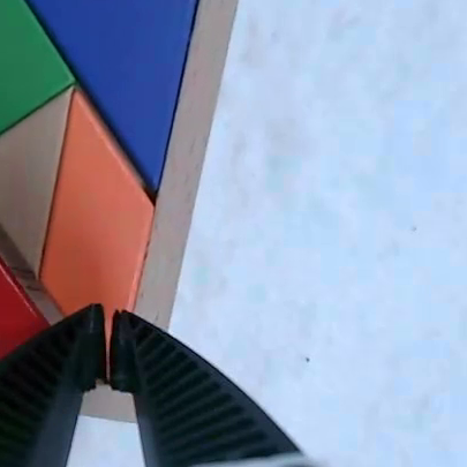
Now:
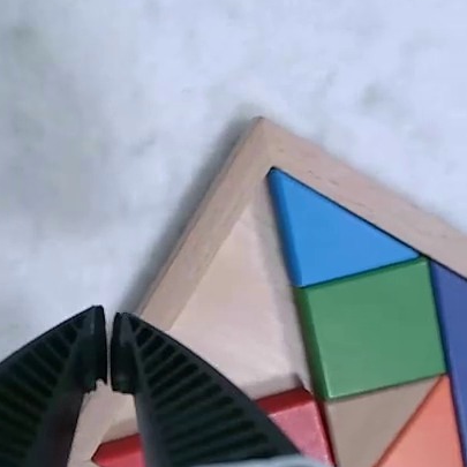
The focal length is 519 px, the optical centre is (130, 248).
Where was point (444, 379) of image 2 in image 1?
[77, 91]
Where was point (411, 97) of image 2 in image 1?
out of view
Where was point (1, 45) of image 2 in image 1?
out of view
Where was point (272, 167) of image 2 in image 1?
out of view
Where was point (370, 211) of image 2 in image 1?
out of view
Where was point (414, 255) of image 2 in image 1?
out of view
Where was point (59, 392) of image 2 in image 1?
on the gripper
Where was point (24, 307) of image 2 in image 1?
out of view
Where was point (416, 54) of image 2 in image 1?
out of view
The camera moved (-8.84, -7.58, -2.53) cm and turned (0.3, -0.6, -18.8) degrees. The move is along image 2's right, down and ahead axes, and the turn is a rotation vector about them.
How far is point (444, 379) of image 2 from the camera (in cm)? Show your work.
Match in image 1: (77, 91)
Lens distortion: small
With the camera's turn undone = (77, 91) rotated by (-0.3, 0.6, 18.8) degrees = (135, 86)
Disparity in x = 135 − 444 = -309 px
Pixels from centre = 135 − 130 = 5 px
Depth = (focal length × move right − pixels from centre × move ahead) / disparity = (519 × (-8.84) − 5 × (-2.53)) / (-309) = (-4587.96 − (-12.65)) / (-309) = -4575.31 / (-309) = 14.8 cm
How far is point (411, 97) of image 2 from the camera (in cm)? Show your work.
Match in image 1: out of view, so can't triangulate
Depth ≈ 14.4 cm
